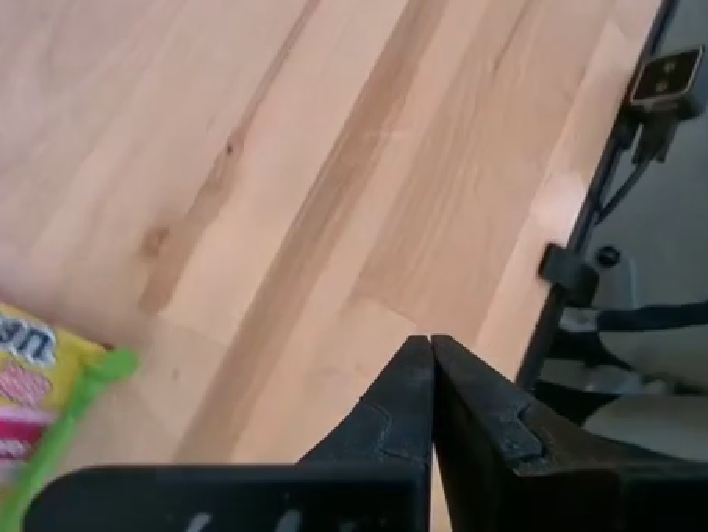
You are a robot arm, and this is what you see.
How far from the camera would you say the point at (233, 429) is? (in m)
0.251
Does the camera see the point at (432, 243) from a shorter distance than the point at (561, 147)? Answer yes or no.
yes
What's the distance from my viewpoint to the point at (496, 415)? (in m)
0.068
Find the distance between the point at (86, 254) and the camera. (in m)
0.223
